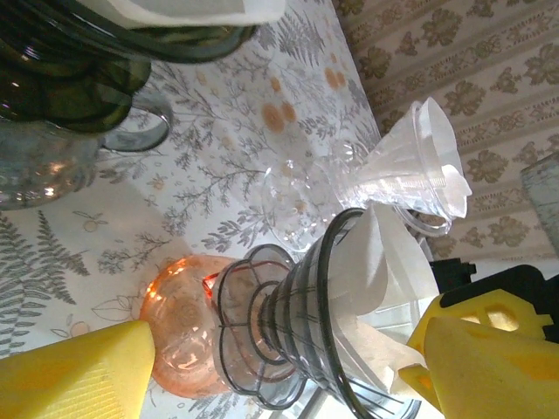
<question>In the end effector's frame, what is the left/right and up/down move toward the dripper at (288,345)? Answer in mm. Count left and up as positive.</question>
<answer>[-1, -59]</answer>
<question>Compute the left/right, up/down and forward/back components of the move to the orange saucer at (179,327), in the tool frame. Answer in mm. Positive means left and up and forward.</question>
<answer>[81, -123, 125]</answer>
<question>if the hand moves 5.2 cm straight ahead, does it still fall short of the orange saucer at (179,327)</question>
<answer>yes</answer>
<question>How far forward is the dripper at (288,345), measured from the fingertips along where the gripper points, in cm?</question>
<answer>5.0</answer>
